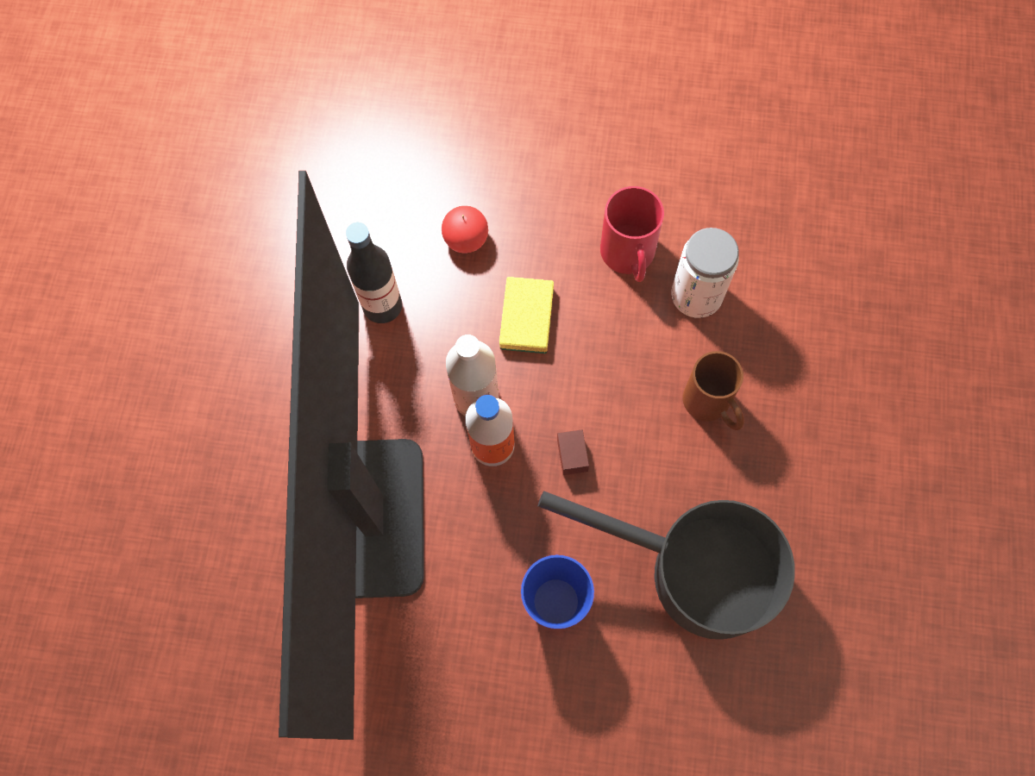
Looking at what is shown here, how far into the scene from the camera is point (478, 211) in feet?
5.02

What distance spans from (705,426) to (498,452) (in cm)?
30.4

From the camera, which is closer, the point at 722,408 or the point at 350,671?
the point at 350,671

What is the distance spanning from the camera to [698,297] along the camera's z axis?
1.46 m

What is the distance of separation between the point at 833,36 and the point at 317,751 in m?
1.34

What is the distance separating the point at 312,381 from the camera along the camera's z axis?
3.650ft

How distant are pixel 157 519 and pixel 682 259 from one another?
0.81 metres

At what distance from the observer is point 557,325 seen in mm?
1528

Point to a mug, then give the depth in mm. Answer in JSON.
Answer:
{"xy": [635, 221], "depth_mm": 1560}

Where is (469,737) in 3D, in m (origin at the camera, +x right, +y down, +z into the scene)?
(-0.062, 0.453, 1.341)

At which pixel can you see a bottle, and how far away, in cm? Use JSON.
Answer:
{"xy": [471, 372], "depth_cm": 133.1}

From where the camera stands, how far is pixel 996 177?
159.6 centimetres

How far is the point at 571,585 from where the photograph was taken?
1395 millimetres

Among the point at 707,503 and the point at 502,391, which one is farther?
the point at 502,391

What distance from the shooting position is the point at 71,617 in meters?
1.40

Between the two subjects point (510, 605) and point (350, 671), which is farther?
point (510, 605)

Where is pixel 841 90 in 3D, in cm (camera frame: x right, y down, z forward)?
(51.6, -47.3, 165.1)

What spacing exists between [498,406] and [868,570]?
0.56m

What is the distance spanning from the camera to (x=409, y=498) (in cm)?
143.6
